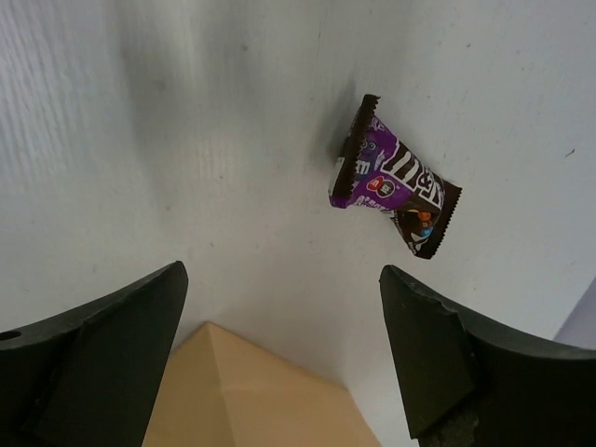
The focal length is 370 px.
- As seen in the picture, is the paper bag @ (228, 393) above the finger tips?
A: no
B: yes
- A
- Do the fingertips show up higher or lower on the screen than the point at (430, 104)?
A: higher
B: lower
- B
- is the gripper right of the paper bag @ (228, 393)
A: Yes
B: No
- A
